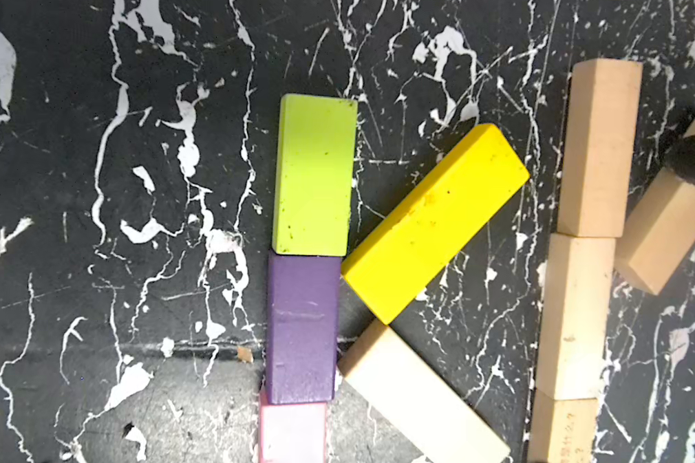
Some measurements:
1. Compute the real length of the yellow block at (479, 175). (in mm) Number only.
90
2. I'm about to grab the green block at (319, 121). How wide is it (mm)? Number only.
31
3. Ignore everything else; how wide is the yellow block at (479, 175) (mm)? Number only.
33
